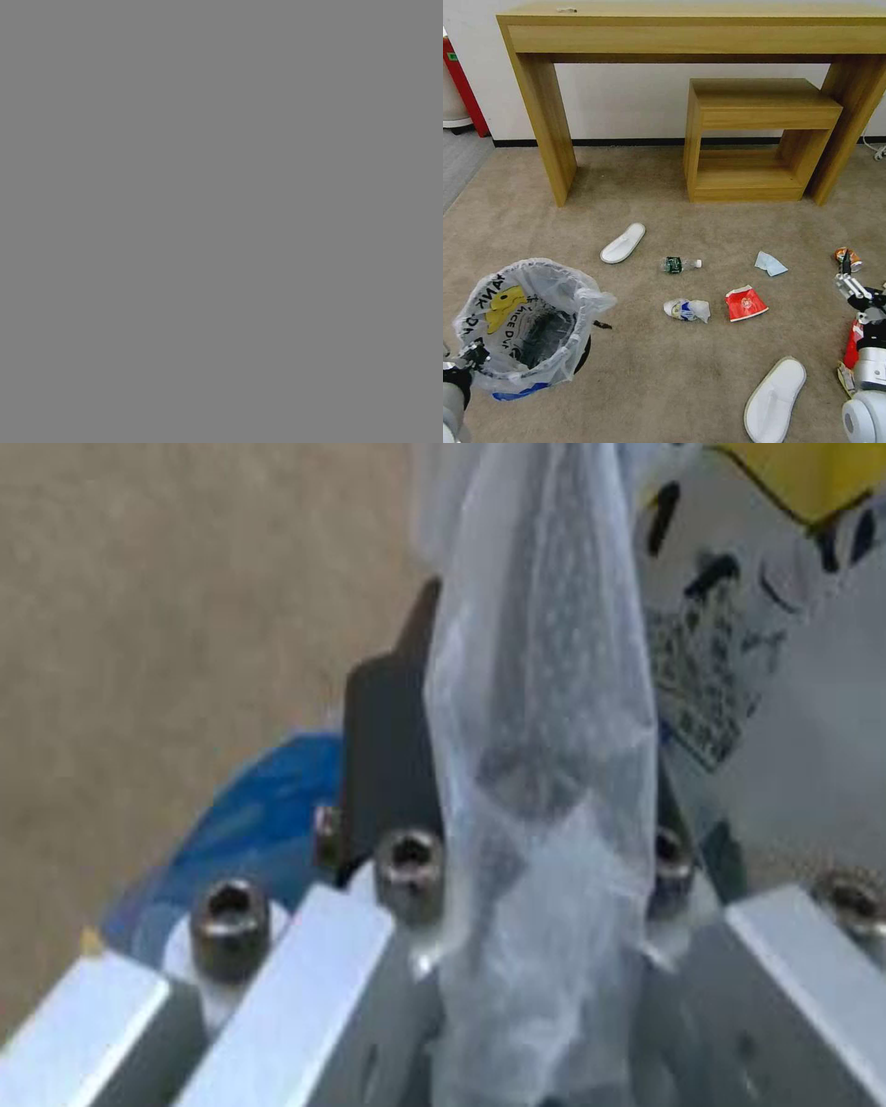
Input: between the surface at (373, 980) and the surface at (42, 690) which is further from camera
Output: From the camera's viewpoint, the farther of the surface at (373, 980) and the surface at (42, 690) is the surface at (42, 690).
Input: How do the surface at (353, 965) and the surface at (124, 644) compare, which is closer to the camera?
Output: Of the surface at (124, 644) and the surface at (353, 965), the one nearer the lens is the surface at (353, 965).
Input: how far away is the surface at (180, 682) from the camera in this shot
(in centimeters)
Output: The distance from the camera to the surface at (180, 682) is 48.9 centimeters.
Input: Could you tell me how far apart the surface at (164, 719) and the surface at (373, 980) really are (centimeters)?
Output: The estimated distance from the surface at (373, 980) to the surface at (164, 719) is 42.4 centimeters.
